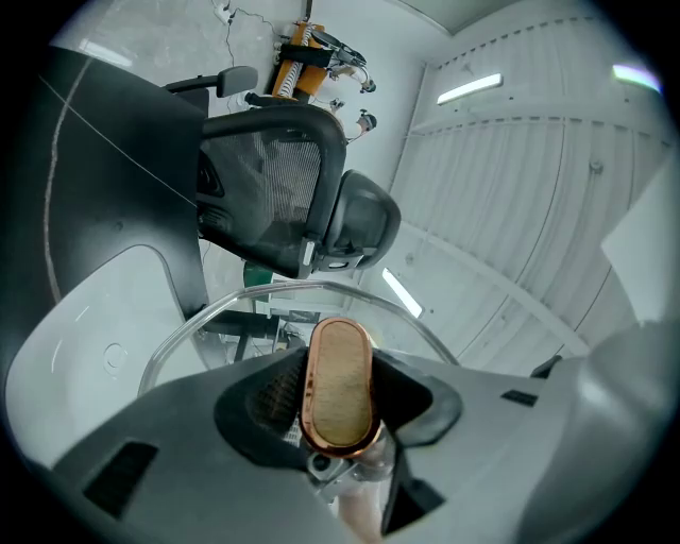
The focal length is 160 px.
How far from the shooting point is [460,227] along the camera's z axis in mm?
1819

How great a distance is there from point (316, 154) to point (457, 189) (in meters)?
2.592

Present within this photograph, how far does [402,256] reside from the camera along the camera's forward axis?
9.732 ft

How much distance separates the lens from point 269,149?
21.9 centimetres

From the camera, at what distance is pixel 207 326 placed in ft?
0.918

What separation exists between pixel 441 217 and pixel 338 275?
2732mm

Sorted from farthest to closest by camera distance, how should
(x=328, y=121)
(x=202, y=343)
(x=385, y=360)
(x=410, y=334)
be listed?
(x=410, y=334)
(x=202, y=343)
(x=328, y=121)
(x=385, y=360)

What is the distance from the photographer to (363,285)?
417.1 cm

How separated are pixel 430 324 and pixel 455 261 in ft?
3.154

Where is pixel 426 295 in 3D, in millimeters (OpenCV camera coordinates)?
(1340, 421, 2271)

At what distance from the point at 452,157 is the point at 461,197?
780 millimetres

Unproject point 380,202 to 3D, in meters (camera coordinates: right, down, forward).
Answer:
(0.094, -0.151, 0.342)

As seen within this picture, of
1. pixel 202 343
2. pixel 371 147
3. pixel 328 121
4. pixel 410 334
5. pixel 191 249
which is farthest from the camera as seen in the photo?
pixel 371 147

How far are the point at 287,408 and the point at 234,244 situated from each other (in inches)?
22.33

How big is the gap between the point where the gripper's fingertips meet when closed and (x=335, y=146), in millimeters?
256

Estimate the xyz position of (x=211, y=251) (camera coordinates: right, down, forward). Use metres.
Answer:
(-1.463, -0.199, 1.551)

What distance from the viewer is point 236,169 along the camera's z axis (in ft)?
0.859

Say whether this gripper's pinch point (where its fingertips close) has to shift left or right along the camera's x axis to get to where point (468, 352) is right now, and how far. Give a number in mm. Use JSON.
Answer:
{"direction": "right", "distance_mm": 1503}

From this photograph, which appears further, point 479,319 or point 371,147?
point 371,147

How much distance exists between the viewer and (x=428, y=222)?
2395 mm

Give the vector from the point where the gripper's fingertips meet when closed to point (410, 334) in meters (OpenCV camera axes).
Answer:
(1.182, 1.046, 2.332)

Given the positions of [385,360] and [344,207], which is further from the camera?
[344,207]

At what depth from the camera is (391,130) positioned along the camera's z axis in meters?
2.671

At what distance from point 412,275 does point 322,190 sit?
2.707 metres

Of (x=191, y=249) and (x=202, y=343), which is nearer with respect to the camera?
(x=191, y=249)

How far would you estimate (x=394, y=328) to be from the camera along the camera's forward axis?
284.9 cm

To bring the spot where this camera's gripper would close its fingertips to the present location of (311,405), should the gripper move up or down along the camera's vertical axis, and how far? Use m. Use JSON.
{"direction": "down", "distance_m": 0.026}
